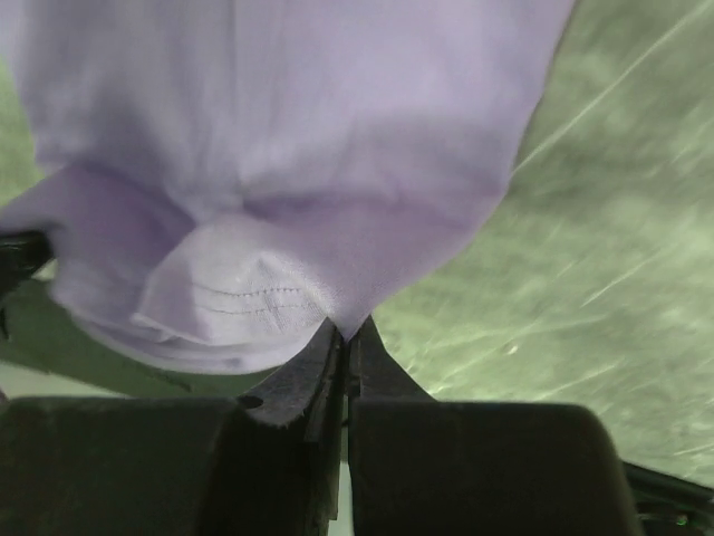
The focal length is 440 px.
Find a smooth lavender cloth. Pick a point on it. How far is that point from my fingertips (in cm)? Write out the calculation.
Where the fingertips would meet: pixel (350, 320), depth ≈ 14.9 cm
Smooth lavender cloth: pixel (261, 164), depth ≈ 18.4 cm
Forward = object depth - fingertip depth = 18.4 - 14.9 = 3.5 cm
Right of the fingertips ≈ -3.8 cm
Down from the fingertips ≈ -6.1 cm
Total distance = sqrt(forward^2 + right^2 + down^2) = sqrt(3.5^2 + (-3.8)^2 + (-6.1)^2) = 8.0 cm
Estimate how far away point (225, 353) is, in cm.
21.1
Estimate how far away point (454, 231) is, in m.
0.18
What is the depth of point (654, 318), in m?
0.21
